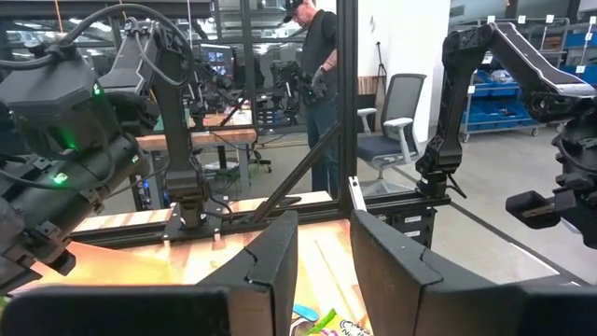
Q: From where this photo was taken, how far away is the point at column 478, row 179? Round it.
A: 11 ft
Q: how far away is the point at column 496, row 142 from the camera in this shot
Round it.
A: 15 ft
Q: Along the viewing direction, how far away is the point at column 250, row 107? Round it.
A: 8 ft
Q: Less than 0.39 ft between the lens and the point at column 96, row 154?
A: no
Q: Checking: how far is the point at column 250, row 107 from the point at column 478, row 179? Round it.
A: 8 ft
Q: Tell me the distance between the camera and the point at column 476, row 236. Round it.
A: 7 ft
